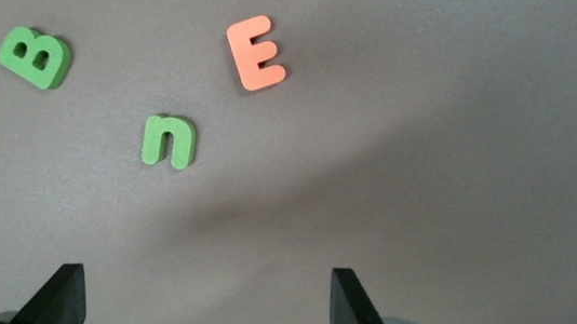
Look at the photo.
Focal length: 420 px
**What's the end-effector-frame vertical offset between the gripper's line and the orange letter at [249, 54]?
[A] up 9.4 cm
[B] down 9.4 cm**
A

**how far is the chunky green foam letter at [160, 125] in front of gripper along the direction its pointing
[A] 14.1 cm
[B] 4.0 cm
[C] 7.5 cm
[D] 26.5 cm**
B

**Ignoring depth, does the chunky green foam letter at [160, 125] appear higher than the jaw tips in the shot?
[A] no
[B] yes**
B

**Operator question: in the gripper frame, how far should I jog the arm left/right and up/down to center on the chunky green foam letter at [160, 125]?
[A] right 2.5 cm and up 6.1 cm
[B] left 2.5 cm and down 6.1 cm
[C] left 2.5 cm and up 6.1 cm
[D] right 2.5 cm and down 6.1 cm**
C

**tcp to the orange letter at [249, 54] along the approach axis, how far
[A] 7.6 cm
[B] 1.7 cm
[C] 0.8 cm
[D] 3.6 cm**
D

